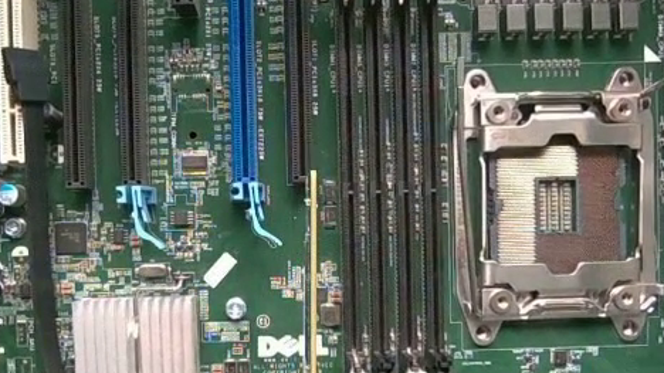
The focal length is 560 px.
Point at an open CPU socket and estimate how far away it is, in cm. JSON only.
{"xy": [556, 209], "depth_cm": 21.0}
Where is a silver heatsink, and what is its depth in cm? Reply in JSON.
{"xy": [136, 352], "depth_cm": 20.7}
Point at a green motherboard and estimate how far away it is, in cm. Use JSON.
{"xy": [189, 109], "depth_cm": 21.2}
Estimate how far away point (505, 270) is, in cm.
20.7
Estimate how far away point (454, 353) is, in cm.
21.4
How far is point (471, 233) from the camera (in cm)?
20.6
